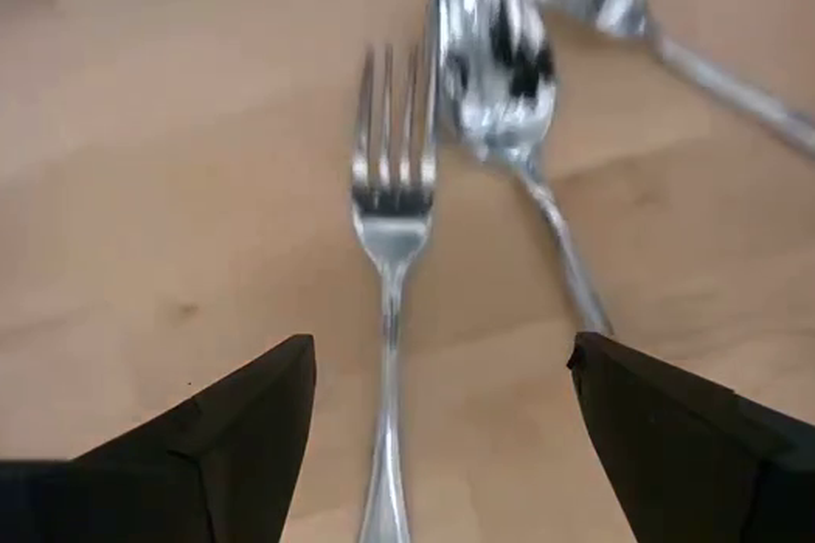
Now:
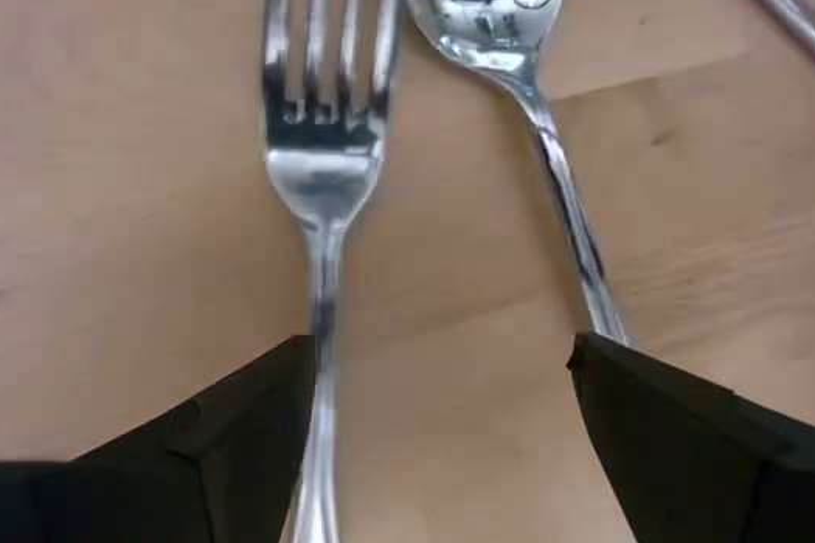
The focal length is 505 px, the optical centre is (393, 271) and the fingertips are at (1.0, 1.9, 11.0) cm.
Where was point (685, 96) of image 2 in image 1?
[661, 168]
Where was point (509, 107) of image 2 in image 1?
[518, 186]
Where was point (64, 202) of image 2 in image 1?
[233, 248]
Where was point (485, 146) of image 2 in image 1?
[505, 214]
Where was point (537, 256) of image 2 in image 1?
[546, 288]
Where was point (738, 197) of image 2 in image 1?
[714, 243]
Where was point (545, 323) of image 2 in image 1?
[555, 337]
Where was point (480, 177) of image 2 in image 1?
[500, 234]
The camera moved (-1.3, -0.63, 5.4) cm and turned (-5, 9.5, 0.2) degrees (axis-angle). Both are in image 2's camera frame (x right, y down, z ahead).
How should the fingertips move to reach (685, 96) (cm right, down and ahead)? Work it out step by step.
Match in image 1: (661, 168)
Lens distortion: small
With the camera's turn undone = (661, 168) rotated by (5, -9.5, -0.2) degrees = (565, 129)
Disparity in x = 565 - 685 = -120 px
Pixels from centre = 565 - 393 = 172 px
Depth = (focal length * move right - pixels from centre * move ahead) / disparity = (505 * (-1.3) - 172 * 5.4) / (-120) = (-656.5 - 928.8) / (-120) = -1585.3 / (-120) = 13.2 cm
Right of the camera = (x - centre x) * depth / focal length = (685 - 393) * 13.2 / 505 = 7.6 cm
Down from the camera = (y - centre y) * depth / focal length = (96 - 271) * 13.2 / 505 = -4.6 cm
From the fingertips = (right, down, depth) - fingertips = (7.6, -4.6, 13.2) - (1.0, 1.9, 11.0) = (6.6, -6.5, 2.2) cm
Between the fingers? no
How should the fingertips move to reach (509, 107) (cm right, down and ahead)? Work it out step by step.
Match in image 1: (518, 186)
Lens distortion: small
With the camera's turn undone = (518, 186) rotated by (5, -9.5, -0.2) degrees = (433, 142)
Disparity in x = 433 - 509 = -76 px
Pixels from centre = 433 - 393 = 40 px
Depth = (focal length * move right - pixels from centre * move ahead) / disparity = (505 * (-1.3) - 40 * 5.4) / (-76) = (-656.5 - 216) / (-76) = -872.5 / (-76) = 11.5 cm
Right of the camera = (x - centre x) * depth / focal length = (509 - 393) * 11.5 / 505 = 2.6 cm
Down from the camera = (y - centre y) * depth / focal length = (107 - 271) * 11.5 / 505 = -3.7 cm
From the fingertips = (right, down, depth) - fingertips = (2.6, -3.7, 11.5) - (1.0, 1.9, 11.0) = (1.6, -5.6, 0.5) cm
Between the fingers? no
